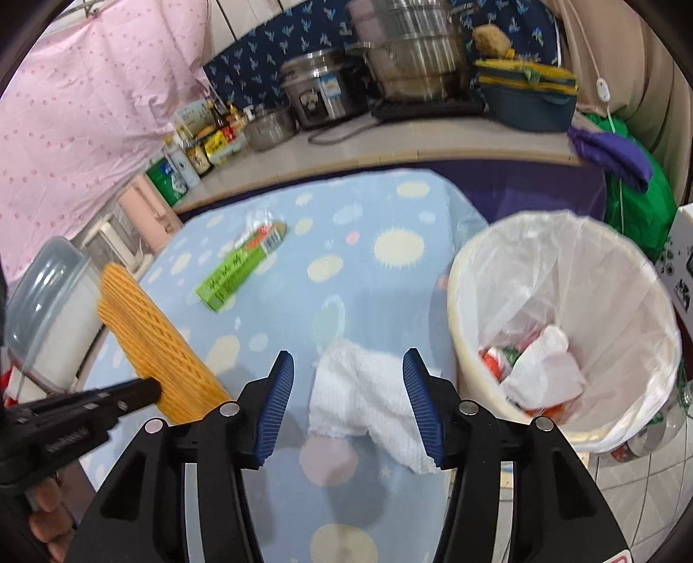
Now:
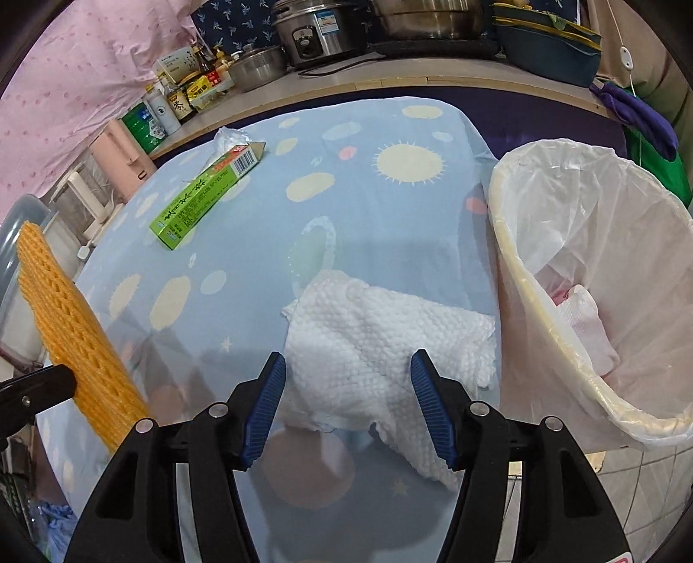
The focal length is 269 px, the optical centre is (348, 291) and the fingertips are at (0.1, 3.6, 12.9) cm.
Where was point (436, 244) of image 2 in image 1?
[414, 316]
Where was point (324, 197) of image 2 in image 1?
[336, 278]
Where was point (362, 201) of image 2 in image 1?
[363, 283]
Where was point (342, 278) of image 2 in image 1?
[350, 344]
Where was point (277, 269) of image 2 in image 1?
[305, 334]
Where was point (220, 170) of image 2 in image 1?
[253, 248]
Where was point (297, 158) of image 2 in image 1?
[313, 239]
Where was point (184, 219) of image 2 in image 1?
[226, 288]
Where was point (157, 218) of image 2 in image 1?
[202, 285]
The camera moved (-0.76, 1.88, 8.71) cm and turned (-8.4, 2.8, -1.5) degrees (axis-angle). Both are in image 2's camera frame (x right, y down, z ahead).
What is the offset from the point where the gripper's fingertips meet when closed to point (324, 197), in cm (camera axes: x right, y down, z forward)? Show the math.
Match in image 1: (336, 278)
Lens distortion: too large to triangulate
Depth ≈ 21.3 cm
Right of the camera ≈ -2.0 cm
Down from the camera ≈ -7.8 cm
Offset = (right, down, depth) − fingertips = (-2.0, -7.8, 21.3) − (0.1, 3.6, 12.9) = (-2.1, -11.4, 8.4) cm
Between the fingers? no
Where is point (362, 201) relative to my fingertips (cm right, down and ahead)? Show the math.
Match in image 1: (363, 283)
Lens distortion: too large to triangulate
Depth ≈ 19.9 cm
Right of the camera ≈ 1.1 cm
Down from the camera ≈ -6.9 cm
Offset = (right, down, depth) − fingertips = (1.1, -6.9, 19.9) − (0.1, 3.6, 12.9) = (1.0, -10.5, 7.0) cm
Between the fingers? no
